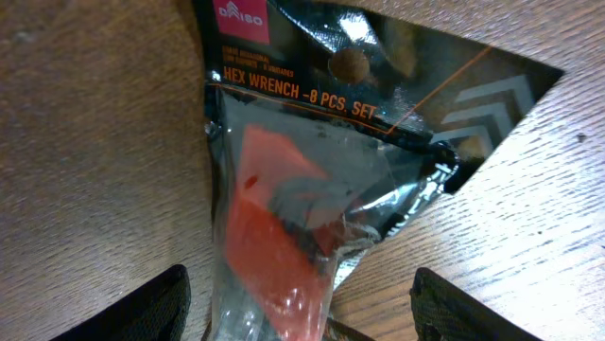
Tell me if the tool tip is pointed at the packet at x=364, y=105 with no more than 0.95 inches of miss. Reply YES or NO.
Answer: NO.
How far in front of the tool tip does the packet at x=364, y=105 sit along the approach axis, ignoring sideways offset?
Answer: 0.021 meters.
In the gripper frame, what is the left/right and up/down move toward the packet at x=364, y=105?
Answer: Right 0.020 meters, up 0.050 meters.
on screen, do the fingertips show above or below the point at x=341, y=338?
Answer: Above.
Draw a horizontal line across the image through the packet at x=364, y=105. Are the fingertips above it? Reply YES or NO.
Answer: NO.
